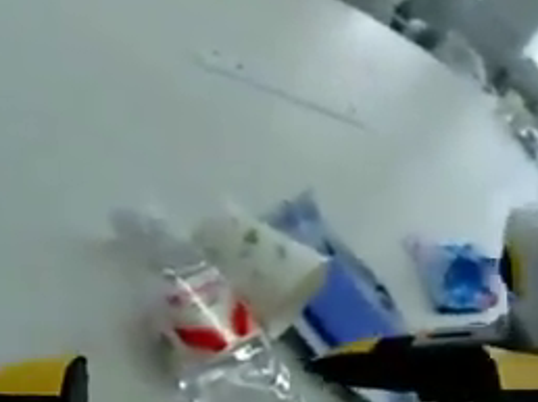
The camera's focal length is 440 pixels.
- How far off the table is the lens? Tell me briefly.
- The camera is 25.6 cm above the table.
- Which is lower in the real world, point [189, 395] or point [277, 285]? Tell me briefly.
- Of point [189, 395] and point [277, 285], point [189, 395] is lower.
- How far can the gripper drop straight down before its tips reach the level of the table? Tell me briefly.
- To bring its tips level with the table, the hand must descend 15.0 cm.
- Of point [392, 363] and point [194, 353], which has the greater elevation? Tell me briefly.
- Of point [392, 363] and point [194, 353], point [392, 363] is higher.
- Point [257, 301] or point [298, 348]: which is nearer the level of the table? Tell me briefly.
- The one that's lower is point [298, 348].
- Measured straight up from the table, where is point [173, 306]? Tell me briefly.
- Measured up from the table, point [173, 306] is at 4.7 cm.
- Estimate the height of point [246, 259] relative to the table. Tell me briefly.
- Point [246, 259] is 5.7 cm above the table.
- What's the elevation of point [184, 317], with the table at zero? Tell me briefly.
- Measured up from the table, point [184, 317] is at 4.8 cm.
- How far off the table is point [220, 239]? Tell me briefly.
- Measured up from the table, point [220, 239] is at 4.9 cm.
